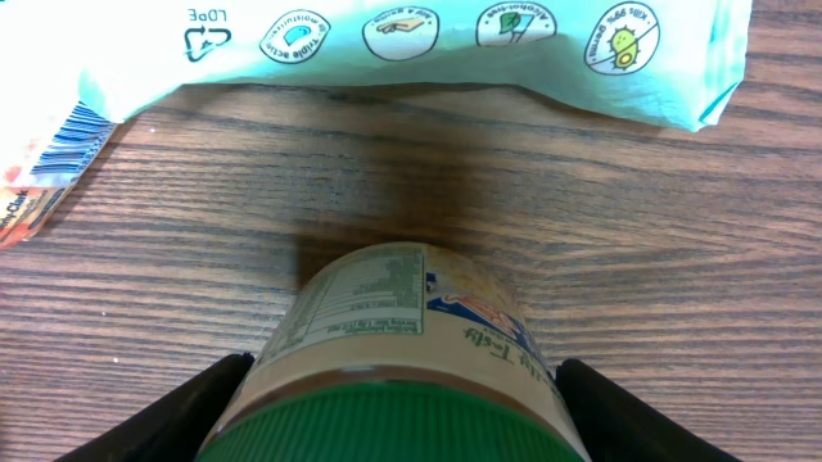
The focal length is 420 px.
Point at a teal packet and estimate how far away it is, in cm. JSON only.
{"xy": [635, 59], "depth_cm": 7.4}
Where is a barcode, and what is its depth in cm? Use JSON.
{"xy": [78, 141], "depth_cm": 9.4}
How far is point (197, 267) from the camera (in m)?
0.116
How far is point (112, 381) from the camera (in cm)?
12.7
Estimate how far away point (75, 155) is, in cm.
9.6
